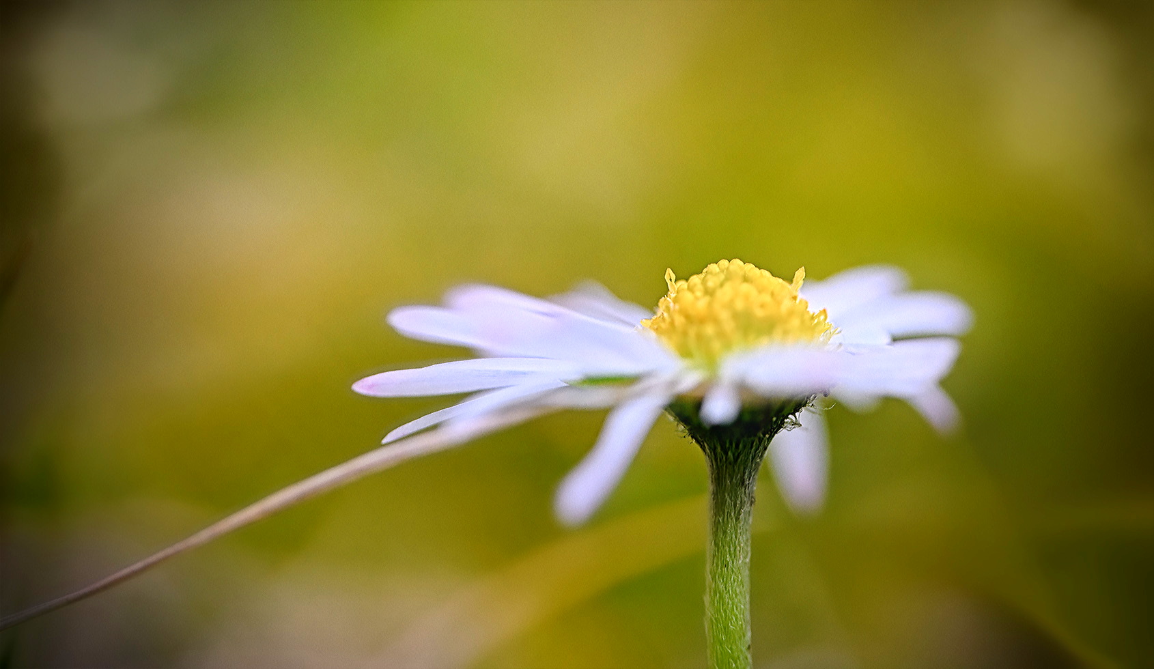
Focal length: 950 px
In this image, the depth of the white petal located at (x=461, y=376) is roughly 3.4cm.
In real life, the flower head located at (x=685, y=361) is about 2.1cm long.
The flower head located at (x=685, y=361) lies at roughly 3.5cm from the camera.
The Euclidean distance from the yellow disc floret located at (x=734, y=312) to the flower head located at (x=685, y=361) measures 0.3cm.
